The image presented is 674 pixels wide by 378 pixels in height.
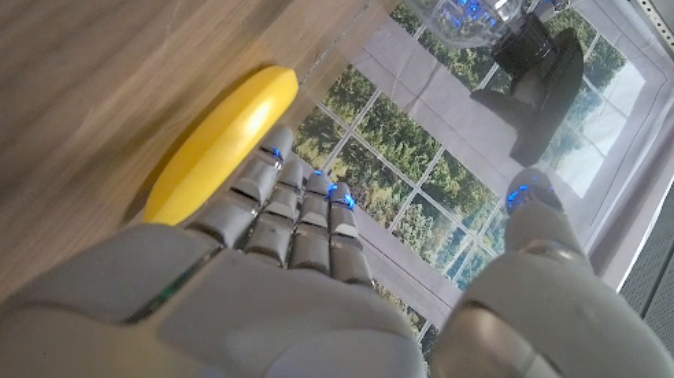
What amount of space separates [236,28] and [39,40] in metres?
0.098

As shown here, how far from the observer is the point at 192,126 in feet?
0.704

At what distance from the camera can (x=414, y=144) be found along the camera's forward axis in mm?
702

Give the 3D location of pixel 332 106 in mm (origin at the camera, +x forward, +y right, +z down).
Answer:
(677, -7, -166)

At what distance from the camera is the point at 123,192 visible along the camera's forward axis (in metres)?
0.195

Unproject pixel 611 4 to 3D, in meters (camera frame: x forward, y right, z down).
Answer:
(0.783, 0.746, -0.462)

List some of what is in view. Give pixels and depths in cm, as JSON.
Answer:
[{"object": "banana", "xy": [222, 140], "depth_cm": 21.1}]

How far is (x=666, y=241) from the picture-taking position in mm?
1196

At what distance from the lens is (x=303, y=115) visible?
0.609 m

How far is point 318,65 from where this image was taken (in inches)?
16.56

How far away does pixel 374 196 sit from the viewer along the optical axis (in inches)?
26.82

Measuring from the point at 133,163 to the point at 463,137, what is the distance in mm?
692

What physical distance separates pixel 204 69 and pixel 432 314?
0.678 m

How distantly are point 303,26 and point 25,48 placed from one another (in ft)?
0.677

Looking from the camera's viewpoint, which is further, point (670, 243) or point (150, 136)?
point (670, 243)

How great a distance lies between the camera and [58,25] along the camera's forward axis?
0.094 metres

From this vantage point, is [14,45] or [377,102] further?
[377,102]

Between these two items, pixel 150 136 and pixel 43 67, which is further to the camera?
pixel 150 136
